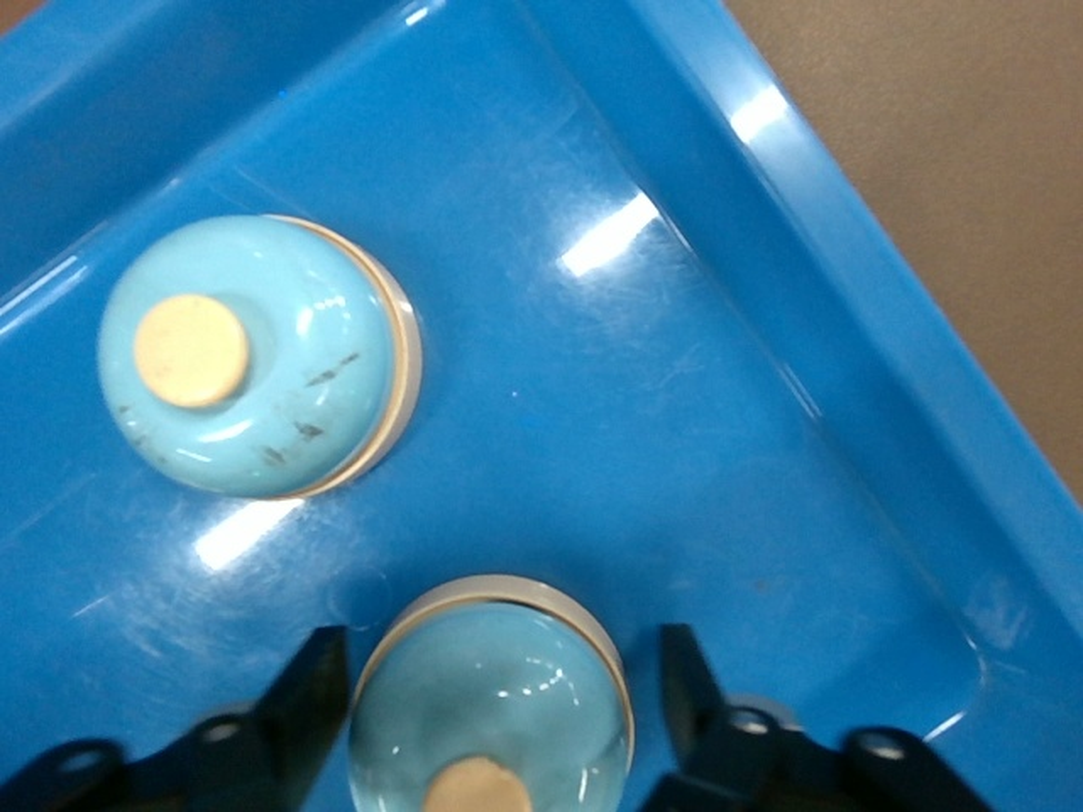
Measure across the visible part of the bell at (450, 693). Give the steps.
Real size ≈ 5.8 cm
Opposite edges: (354, 693), (628, 693)
Apparent size = 628 − 354 = 274 px
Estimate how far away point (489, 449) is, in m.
0.16
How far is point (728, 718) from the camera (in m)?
0.11
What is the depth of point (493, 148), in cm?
15.6
